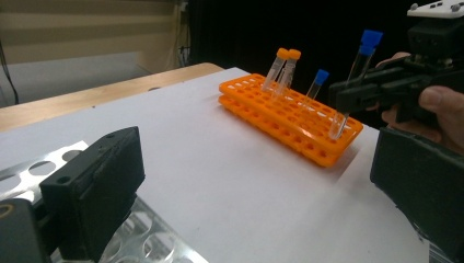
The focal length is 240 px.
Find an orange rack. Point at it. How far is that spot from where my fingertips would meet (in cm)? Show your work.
Where the fingertips would meet: at (252, 135), depth ≈ 11.2 cm
Orange rack: at (285, 117), depth ≈ 38.2 cm
Ahead = object depth - fingertip depth = 38.2 - 11.2 = 27.0 cm
Right of the fingertips ≈ 7.5 cm
Down from the fingertips ≈ -2.4 cm
Straight-line distance = sqrt(ahead^2 + right^2 + down^2) = sqrt(27.0^2 + 7.5^2 + (-2.4)^2) = 28.1 cm
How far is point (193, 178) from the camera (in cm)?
30.8
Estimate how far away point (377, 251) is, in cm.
26.3
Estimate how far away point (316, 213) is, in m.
0.294
